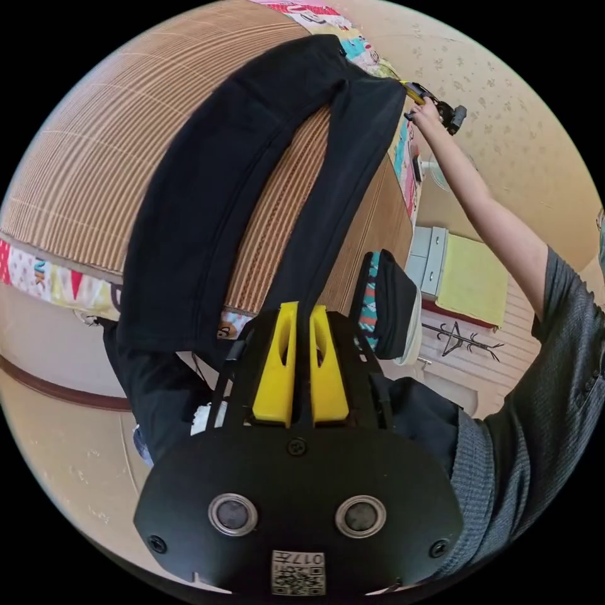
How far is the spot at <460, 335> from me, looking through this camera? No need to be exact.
170 cm or so.
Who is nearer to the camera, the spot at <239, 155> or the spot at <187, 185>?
Should be the spot at <187, 185>.
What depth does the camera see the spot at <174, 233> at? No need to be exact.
Maybe 16 cm.
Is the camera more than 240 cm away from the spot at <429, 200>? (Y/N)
N.
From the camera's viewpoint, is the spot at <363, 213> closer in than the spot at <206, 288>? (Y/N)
N.
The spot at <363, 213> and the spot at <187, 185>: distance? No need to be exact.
Straight line: 47 cm.
